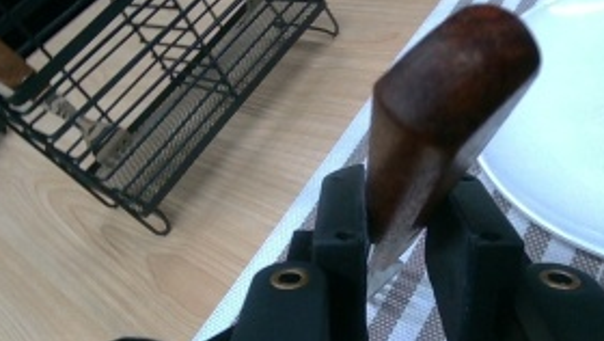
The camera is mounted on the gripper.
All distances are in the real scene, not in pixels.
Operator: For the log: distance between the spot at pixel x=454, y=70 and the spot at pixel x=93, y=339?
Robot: Straight line: 28.6 centimeters.
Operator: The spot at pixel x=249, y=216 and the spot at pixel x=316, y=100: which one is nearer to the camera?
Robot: The closer one is the spot at pixel x=249, y=216.
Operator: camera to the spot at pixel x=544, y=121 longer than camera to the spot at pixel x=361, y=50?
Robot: no
